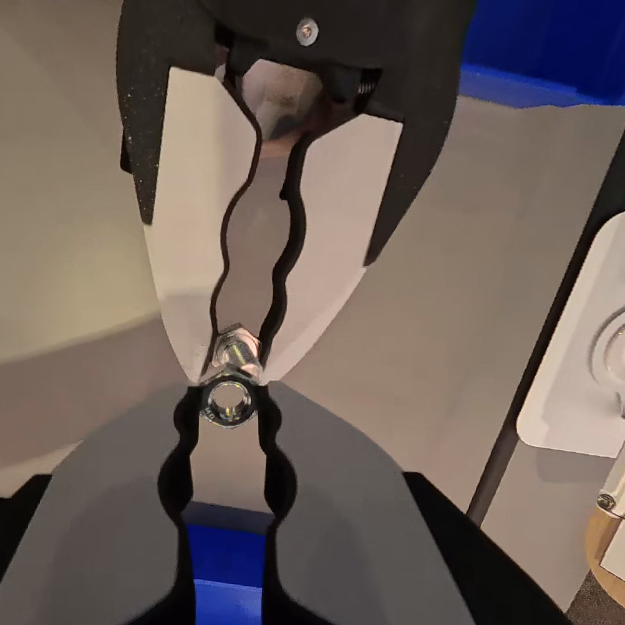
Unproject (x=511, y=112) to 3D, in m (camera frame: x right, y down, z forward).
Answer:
(0.149, -0.147, 0.469)

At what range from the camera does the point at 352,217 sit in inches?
6.53

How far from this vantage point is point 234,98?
150 millimetres

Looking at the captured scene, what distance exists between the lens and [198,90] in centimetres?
14.7

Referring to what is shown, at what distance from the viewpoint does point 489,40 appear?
0.451 metres

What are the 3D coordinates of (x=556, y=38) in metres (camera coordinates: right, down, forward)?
(0.168, -0.187, 0.448)

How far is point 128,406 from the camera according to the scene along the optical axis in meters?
0.439

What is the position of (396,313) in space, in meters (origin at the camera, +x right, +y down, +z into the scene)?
(0.070, 0.007, 0.480)

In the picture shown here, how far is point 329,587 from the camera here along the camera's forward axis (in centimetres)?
6.8

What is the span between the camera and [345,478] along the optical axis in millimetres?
92

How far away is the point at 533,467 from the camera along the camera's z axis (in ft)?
1.801

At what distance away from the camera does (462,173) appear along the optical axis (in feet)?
1.538

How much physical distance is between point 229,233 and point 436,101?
29.0 centimetres

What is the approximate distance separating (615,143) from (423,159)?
396 millimetres
